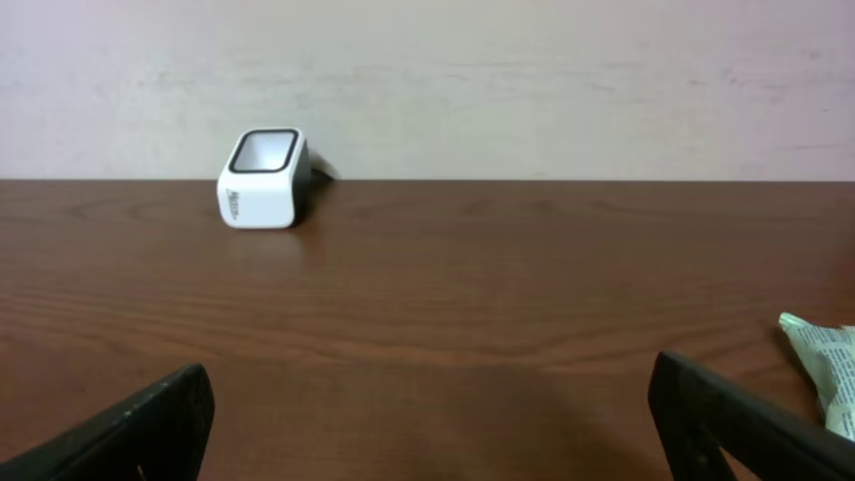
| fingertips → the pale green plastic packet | 13.2 inches |
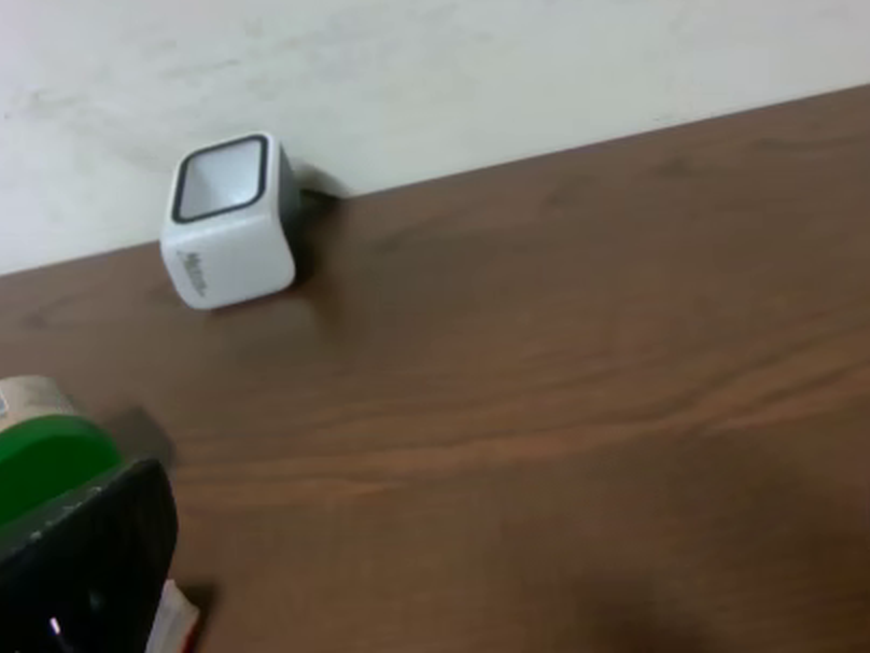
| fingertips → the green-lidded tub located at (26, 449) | 12.1 inches |
